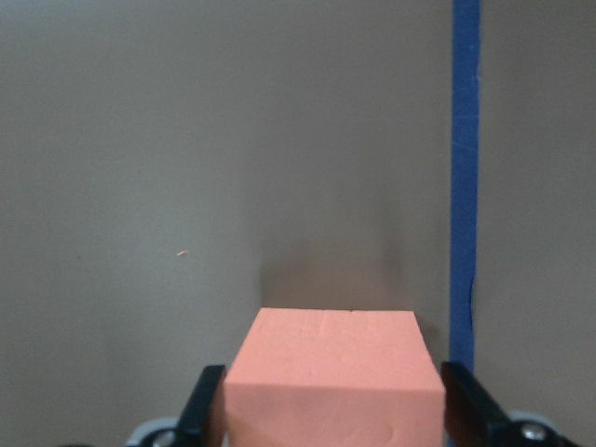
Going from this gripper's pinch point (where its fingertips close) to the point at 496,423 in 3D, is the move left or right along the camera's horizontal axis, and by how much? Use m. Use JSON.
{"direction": "right", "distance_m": 0.039}

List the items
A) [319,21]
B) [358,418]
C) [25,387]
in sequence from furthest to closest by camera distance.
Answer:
[25,387], [319,21], [358,418]

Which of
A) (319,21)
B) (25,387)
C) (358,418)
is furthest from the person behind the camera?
(25,387)

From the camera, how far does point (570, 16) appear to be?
0.152 meters

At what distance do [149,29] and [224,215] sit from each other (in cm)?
7.6

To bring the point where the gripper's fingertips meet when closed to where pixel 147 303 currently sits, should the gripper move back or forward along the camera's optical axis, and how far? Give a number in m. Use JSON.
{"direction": "forward", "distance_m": 0.022}

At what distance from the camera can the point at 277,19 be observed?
0.523 feet

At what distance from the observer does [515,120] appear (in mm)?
159

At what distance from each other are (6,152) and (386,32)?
0.158m

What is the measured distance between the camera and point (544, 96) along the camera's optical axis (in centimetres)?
15.7

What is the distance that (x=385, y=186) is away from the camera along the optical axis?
0.167 m

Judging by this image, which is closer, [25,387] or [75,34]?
[75,34]

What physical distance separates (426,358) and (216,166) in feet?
0.338

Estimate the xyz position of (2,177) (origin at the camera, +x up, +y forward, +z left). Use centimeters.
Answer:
(2.0, 17.8, 12.3)

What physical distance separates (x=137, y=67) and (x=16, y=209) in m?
0.079

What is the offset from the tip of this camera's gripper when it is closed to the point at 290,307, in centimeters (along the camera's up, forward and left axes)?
(2.4, 1.7, 1.6)

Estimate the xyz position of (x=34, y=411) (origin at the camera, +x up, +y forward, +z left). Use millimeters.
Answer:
(-84, 195, 120)

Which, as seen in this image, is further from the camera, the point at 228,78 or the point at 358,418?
the point at 228,78

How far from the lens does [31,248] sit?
0.182 metres

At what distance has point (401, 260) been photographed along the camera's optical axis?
0.560 ft

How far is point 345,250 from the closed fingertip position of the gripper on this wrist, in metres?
0.049

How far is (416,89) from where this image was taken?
160mm

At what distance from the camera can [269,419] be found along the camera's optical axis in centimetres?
11.9

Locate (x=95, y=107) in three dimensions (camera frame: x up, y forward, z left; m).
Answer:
(0.046, 0.170, 0.080)

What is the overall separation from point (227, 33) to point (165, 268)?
0.096 meters

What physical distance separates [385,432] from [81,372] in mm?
140
